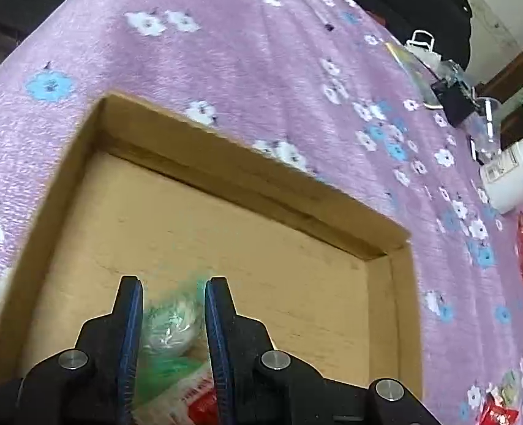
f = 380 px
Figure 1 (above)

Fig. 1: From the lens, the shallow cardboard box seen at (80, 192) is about 152 millimeters away.
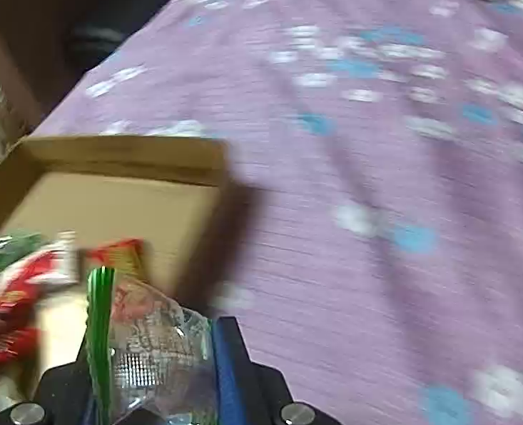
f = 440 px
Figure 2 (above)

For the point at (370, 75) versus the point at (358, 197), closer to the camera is the point at (358, 197).
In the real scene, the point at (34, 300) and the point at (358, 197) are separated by 206 millimeters, point to point.
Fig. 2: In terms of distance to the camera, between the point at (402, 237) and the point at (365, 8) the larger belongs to the point at (365, 8).
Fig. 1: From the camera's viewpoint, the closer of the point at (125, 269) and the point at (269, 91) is the point at (125, 269).
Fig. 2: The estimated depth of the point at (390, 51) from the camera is 350 millimeters.
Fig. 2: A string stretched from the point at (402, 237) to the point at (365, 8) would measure 282 millimeters.
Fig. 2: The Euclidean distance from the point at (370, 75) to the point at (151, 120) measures 186 millimeters.
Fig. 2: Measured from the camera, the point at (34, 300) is 240 millimeters away.
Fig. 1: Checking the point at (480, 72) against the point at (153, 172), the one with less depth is the point at (153, 172).
